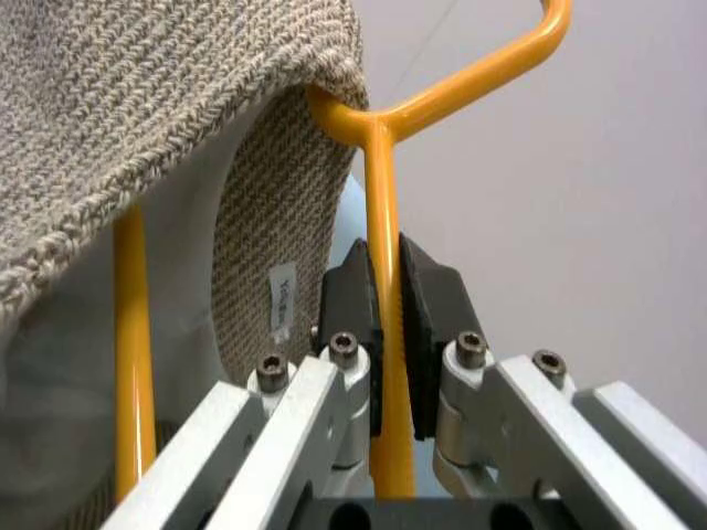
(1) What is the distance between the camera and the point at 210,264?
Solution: 15.5 centimetres from the camera.
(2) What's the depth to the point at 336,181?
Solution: Approximately 15.9 centimetres.
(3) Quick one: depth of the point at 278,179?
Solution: It's roughly 15.1 centimetres from the lens.
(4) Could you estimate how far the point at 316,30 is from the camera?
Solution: It's roughly 12.8 centimetres from the lens.
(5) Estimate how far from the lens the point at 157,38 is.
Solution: Maybe 12.2 centimetres.
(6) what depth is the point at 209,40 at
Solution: 12.3 centimetres from the camera.
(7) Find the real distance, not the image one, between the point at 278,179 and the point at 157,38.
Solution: Best guess: 5.5 centimetres.
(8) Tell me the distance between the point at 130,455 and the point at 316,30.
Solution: Straight line: 12.0 centimetres.
